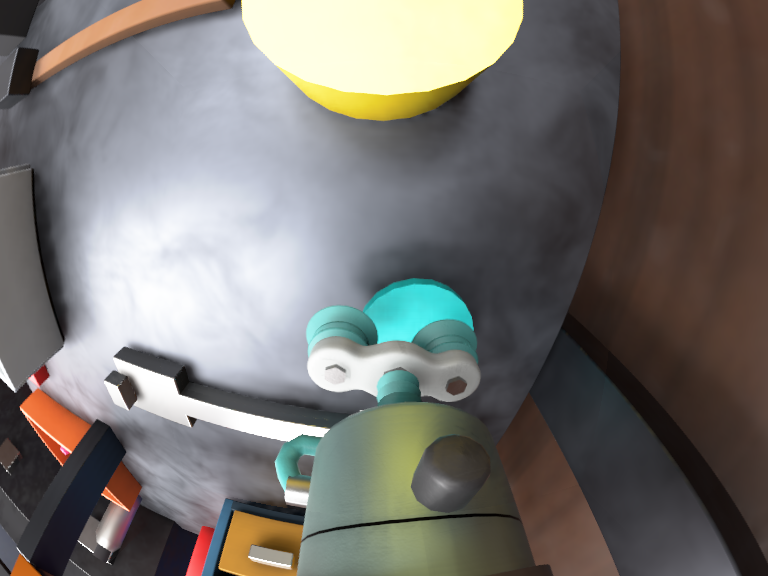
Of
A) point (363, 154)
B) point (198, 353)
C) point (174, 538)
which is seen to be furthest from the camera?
point (174, 538)

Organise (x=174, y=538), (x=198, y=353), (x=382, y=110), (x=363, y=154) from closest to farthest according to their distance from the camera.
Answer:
(x=382, y=110) → (x=363, y=154) → (x=198, y=353) → (x=174, y=538)

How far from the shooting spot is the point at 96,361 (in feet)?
0.59

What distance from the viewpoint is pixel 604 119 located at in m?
0.12

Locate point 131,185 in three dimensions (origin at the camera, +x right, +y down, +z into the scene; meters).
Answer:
(-0.157, -0.064, 0.123)

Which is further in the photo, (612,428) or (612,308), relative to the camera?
(612,308)

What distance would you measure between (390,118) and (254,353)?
0.515ft

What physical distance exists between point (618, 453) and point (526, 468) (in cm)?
18.5

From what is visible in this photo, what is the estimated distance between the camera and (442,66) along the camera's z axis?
0.07m

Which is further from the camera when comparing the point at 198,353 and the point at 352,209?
the point at 198,353

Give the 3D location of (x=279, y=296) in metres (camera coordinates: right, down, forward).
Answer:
(-0.059, 0.005, 0.155)

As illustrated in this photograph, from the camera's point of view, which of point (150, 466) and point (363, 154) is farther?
point (150, 466)

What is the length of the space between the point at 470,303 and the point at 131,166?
0.736 feet

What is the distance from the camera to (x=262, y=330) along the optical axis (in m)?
0.16

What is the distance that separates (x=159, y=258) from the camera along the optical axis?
5.64 inches

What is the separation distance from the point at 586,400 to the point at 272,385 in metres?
0.20

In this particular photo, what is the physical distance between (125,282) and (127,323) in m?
0.04

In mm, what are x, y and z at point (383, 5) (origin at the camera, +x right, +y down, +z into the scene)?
(0, -91, 62)

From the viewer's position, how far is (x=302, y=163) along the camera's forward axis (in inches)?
5.04

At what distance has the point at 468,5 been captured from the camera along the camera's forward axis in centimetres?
6.1

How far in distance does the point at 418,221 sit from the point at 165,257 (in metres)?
0.15

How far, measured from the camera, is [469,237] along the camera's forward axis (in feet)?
0.47

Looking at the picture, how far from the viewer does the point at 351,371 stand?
0.348 ft
